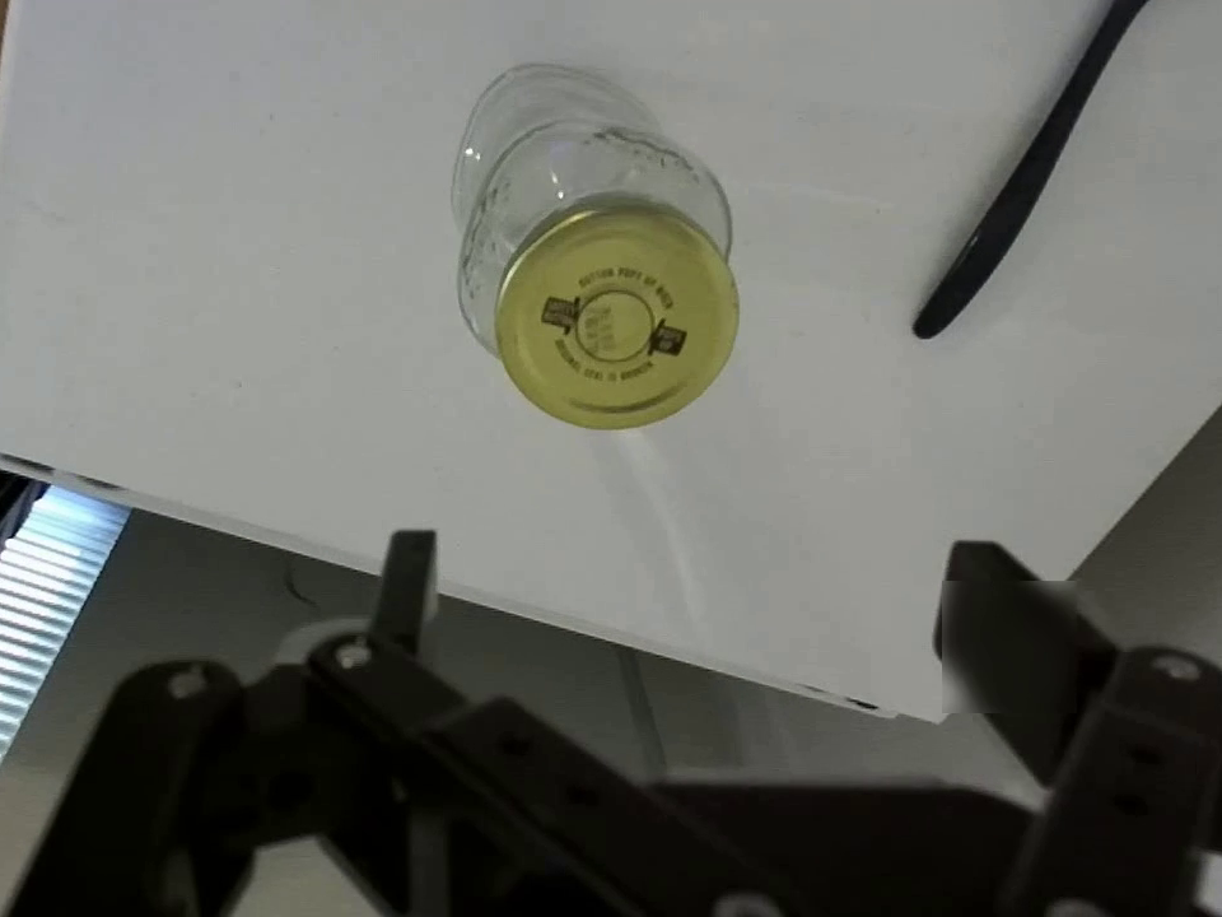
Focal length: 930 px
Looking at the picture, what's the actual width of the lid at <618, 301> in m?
0.064
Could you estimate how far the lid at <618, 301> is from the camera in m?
0.243
